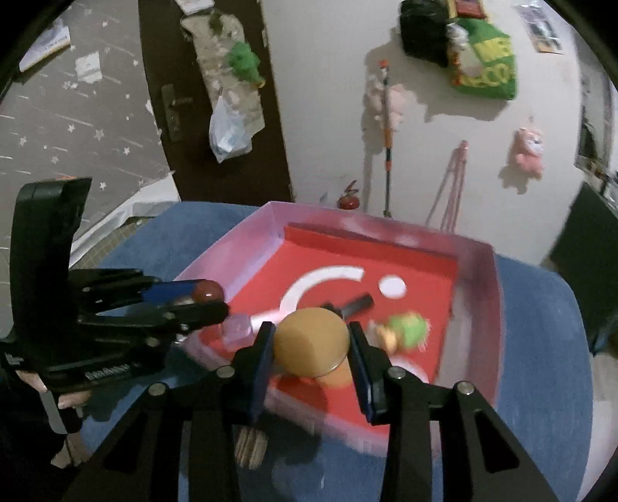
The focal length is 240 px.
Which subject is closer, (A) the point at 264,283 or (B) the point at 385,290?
(B) the point at 385,290

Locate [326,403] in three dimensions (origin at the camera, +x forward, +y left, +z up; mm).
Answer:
(186, -15, -120)

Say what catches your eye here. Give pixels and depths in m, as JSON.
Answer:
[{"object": "studded cylinder", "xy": [251, 448], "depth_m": 0.143}, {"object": "pale pink bottle", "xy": [238, 330], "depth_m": 0.232}, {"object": "orange disc", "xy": [311, 342], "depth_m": 0.107}]

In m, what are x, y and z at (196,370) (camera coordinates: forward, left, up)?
(0.222, 0.125, -0.112)

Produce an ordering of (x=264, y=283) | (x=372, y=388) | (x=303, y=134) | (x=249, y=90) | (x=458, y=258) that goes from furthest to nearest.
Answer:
1. (x=303, y=134)
2. (x=249, y=90)
3. (x=264, y=283)
4. (x=458, y=258)
5. (x=372, y=388)

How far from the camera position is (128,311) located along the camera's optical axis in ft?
0.943

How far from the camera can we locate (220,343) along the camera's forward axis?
24.4cm

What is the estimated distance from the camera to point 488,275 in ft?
0.666

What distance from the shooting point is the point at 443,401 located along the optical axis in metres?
0.062

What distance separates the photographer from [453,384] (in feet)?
0.572

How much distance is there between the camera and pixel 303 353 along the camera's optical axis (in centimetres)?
10.5

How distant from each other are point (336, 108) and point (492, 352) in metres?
1.327

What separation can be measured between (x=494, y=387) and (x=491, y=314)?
0.269ft

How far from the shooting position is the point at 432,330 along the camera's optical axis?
0.722ft

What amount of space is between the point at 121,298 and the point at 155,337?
0.084m

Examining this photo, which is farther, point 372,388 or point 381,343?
point 381,343

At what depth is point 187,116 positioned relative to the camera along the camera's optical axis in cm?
73.9

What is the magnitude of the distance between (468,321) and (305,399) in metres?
0.196
